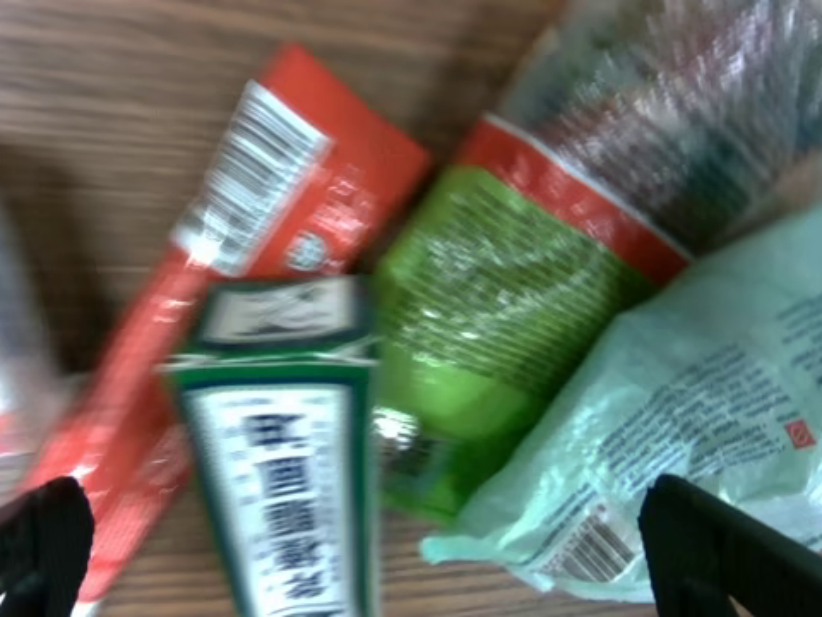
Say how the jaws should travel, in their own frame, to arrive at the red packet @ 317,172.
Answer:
left by 0.4 inches, up by 1.9 inches, forward by 1.5 inches
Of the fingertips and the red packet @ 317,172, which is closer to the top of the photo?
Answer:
the red packet @ 317,172
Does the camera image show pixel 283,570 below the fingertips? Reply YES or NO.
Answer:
YES
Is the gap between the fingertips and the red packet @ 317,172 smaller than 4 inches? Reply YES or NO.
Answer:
YES
